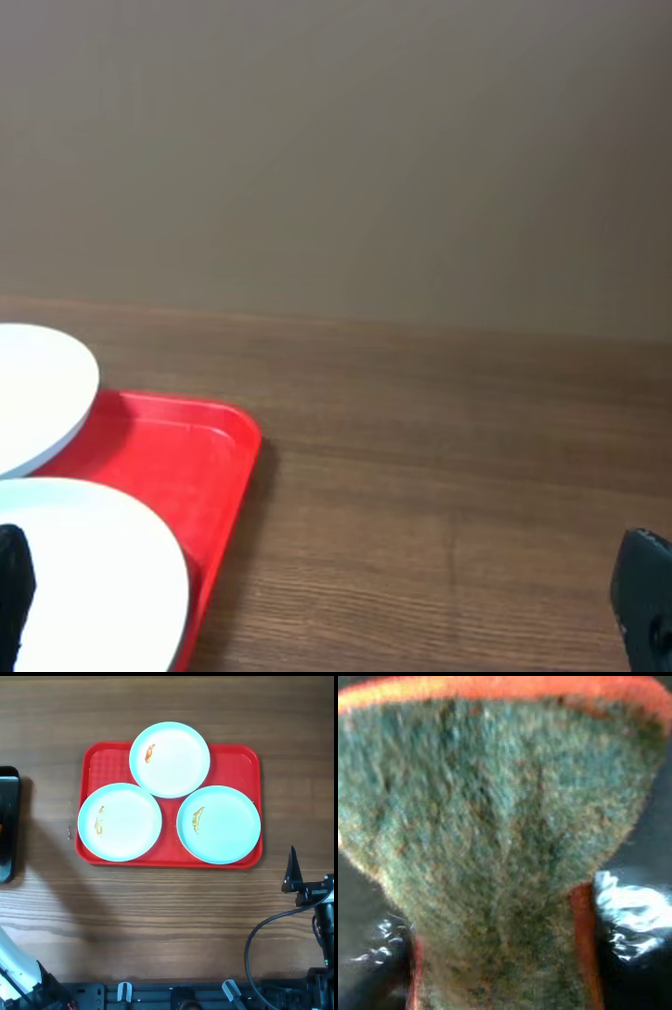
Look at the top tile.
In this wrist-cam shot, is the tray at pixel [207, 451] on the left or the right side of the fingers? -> left
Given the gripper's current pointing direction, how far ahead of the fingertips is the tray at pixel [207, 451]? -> 0.266 m
